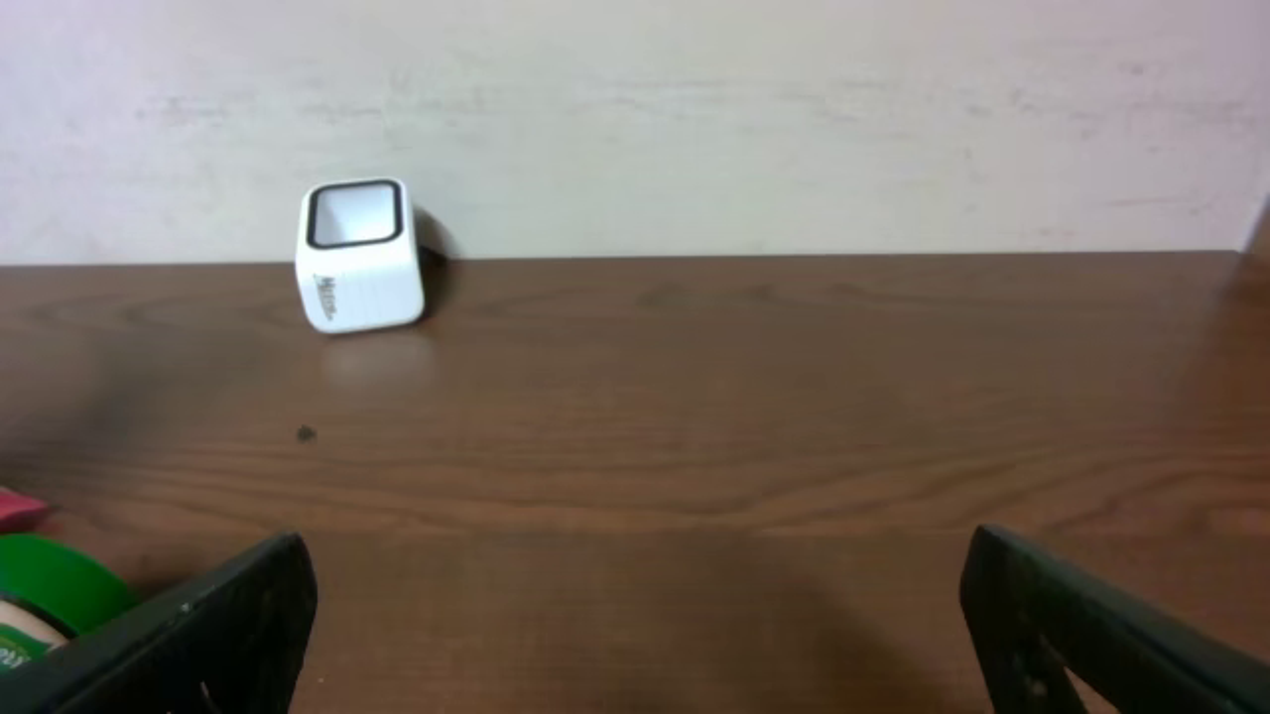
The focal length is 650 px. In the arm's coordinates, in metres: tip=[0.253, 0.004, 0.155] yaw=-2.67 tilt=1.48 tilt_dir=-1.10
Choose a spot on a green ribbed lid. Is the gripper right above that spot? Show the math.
Green ribbed lid: pixel (54, 578)
Spot straight below the gripper: below the image
Error right in the image ≈ -0.213 m
Error up in the image ≈ 0.094 m
Image right, in the arm's axes = (cos(yaw), sin(yaw)) = (cos(-2.67), sin(-2.67)) = (-0.891, -0.454)
Image up, in the arm's axes = (-sin(yaw), cos(yaw)) = (0.454, -0.891)
Move = error right × image right + error up × image up = -0.213 × (-0.891, -0.454) + 0.094 × (0.454, -0.891) = (0.232, 0.013) m
New position = tip + move = (0.253, 0.004) + (0.232, 0.013) = (0.485, 0.017) m
Distance to move = √(0.232² + 0.013²) = 0.232 m
Lined up (within 0.02 m)? 0.232 ≥ 0.02, so no
